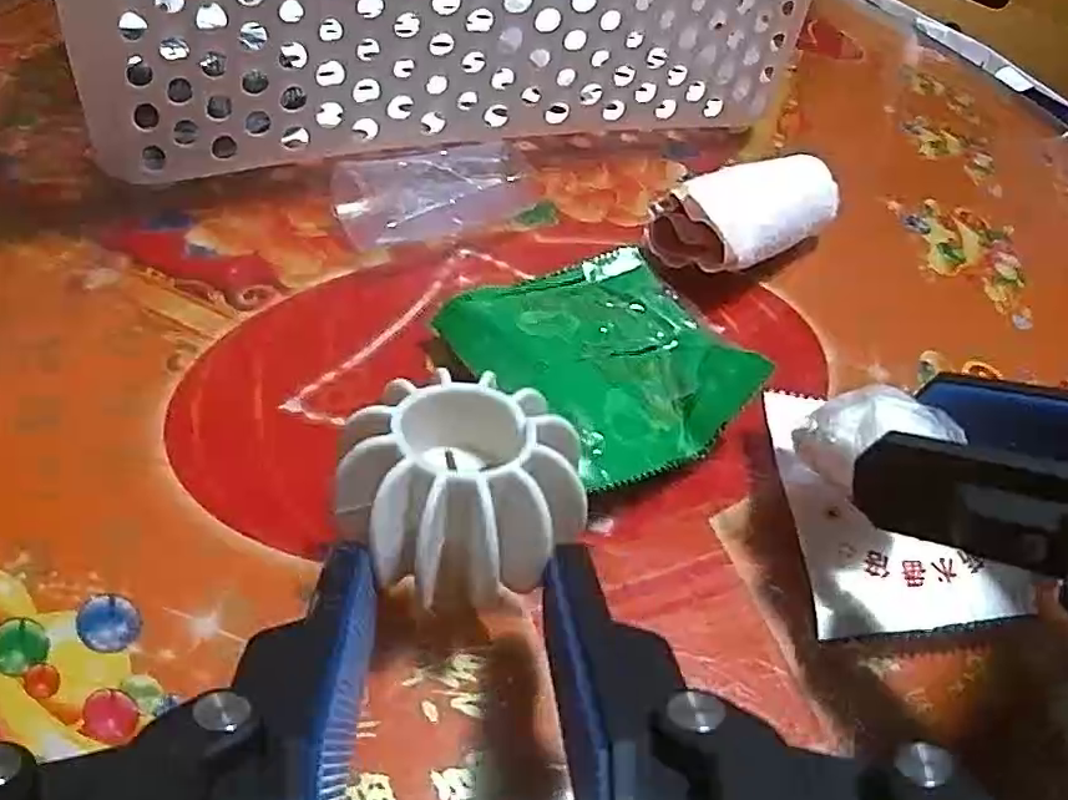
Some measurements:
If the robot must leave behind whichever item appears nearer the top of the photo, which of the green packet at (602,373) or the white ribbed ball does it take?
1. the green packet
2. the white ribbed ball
2.
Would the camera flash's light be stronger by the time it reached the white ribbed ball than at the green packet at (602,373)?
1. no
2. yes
2.
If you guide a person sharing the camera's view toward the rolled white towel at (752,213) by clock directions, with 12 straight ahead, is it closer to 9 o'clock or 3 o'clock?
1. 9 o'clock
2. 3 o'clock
2.
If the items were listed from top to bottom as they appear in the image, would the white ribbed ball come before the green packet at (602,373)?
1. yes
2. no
2.
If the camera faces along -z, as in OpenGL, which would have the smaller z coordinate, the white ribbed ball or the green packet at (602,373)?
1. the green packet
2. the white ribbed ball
1.
